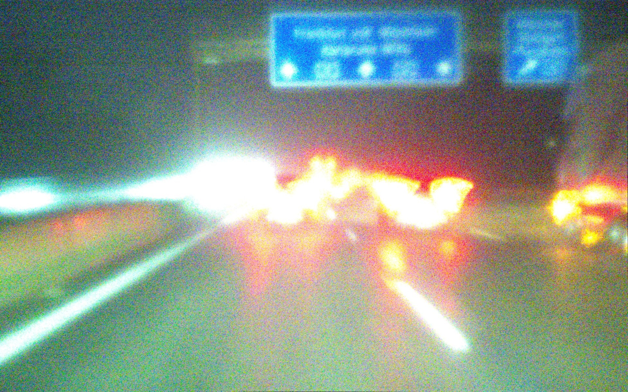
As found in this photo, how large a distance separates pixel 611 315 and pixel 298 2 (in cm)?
4240

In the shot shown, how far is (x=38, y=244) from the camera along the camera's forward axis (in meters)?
15.4

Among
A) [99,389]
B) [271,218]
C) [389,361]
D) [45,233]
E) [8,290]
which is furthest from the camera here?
[271,218]

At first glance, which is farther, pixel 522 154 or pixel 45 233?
pixel 522 154

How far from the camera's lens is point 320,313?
1215cm

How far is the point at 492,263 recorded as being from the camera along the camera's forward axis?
179 ft

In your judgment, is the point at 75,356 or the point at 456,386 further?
the point at 75,356

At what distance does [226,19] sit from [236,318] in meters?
42.7

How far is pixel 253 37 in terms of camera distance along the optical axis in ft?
178

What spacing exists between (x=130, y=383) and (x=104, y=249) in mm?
12172

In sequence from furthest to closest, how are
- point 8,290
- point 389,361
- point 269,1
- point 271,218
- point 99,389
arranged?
point 269,1
point 271,218
point 8,290
point 389,361
point 99,389

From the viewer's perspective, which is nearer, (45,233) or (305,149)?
(45,233)

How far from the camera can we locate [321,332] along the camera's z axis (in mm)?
11162

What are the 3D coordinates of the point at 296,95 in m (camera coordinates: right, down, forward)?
(-0.73, -4.61, 53.89)

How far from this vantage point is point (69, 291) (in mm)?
14595

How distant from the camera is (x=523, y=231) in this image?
2148 inches

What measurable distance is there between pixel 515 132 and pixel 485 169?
2.43 m

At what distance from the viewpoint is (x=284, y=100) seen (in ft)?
177

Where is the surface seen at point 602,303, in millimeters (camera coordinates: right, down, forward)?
(3521, 1347, 13560)

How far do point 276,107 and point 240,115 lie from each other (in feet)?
5.76

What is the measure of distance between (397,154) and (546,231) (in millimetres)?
8105

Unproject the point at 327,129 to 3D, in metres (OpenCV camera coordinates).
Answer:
(0.75, -2.99, 53.98)

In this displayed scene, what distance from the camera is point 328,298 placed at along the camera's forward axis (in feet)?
46.1
